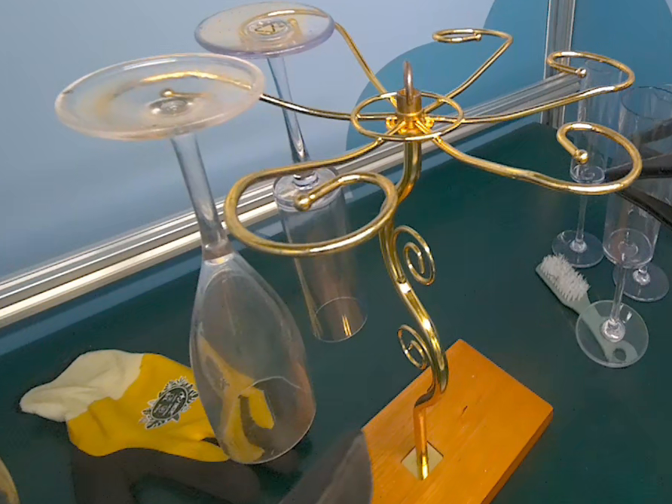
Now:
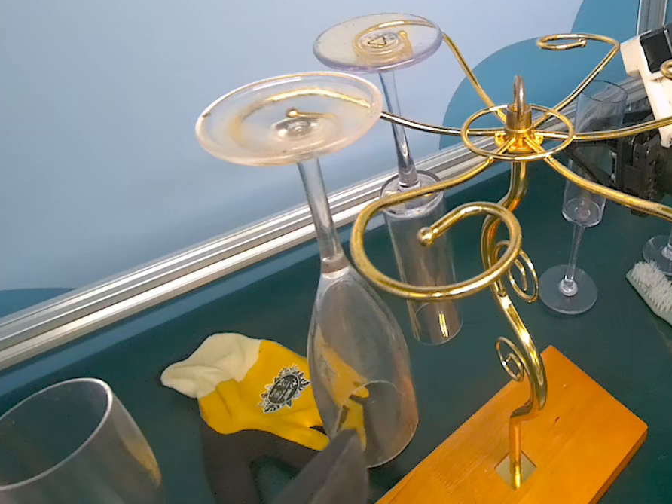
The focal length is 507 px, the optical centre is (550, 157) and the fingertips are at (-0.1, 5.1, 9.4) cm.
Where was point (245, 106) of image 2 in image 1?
[114, 85]
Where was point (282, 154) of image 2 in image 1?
[153, 128]
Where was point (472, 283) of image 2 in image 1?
[346, 241]
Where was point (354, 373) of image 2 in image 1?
[244, 372]
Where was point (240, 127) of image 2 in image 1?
[107, 105]
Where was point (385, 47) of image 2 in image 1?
[273, 33]
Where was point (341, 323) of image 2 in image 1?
[227, 317]
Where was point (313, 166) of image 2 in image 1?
[190, 146]
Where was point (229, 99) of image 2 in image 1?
[95, 77]
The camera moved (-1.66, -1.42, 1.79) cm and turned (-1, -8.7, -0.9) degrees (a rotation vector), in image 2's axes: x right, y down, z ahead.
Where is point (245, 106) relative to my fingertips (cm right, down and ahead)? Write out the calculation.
In image 1: (114, 85)
Lens distortion: small
With the camera's turn undone = (114, 85) rotated by (1, 8.7, 0.9) degrees = (233, 78)
Shift in y = 78 - 106 = -28 px
Pixels from centre = 78 - 157 = -79 px
Depth = (focal length · move down - pixels from centre · move ahead) / shift = (507 · (-1.42) - (-79) · 1.79) / (-28) = (-719.94 - (-141.41)) / (-28) = -578.53 / (-28) = 20.7 cm
Right of the camera = (x - centre x) · depth / focal length = (245 - 550) · 20.7 / 507 = -12.5 cm
Down from the camera = (y - centre y) · depth / focal length = (106 - 157) · 20.7 / 507 = -2.1 cm
From the fingertips = (right, down, depth) - fingertips = (-12.5, -2.1, 20.7) - (-0.1, 5.1, 9.4) = (-12.4, -7.2, 11.3) cm
Between the fingers? no
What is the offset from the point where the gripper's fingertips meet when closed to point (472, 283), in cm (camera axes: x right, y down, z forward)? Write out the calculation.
In image 1: (346, 241)
Lens distortion: small
With the camera's turn undone = (346, 241) rotated by (1, 8.7, 0.9) degrees = (430, 226)
Shift in y = 226 - 283 = -57 px
Pixels from centre = 226 - 157 = 69 px
Depth = (focal length · move down - pixels from centre · move ahead) / shift = (507 · (-1.42) - 69 · 1.79) / (-57) = (-719.94 - 123.51) / (-57) = -843.45 / (-57) = 14.8 cm
Right of the camera ≈ -2.2 cm
Down from the camera ≈ 3.4 cm
From the fingertips = (right, down, depth) - fingertips = (-2.2, 3.4, 14.8) - (-0.1, 5.1, 9.4) = (-2.1, -1.7, 5.4) cm
Between the fingers? no
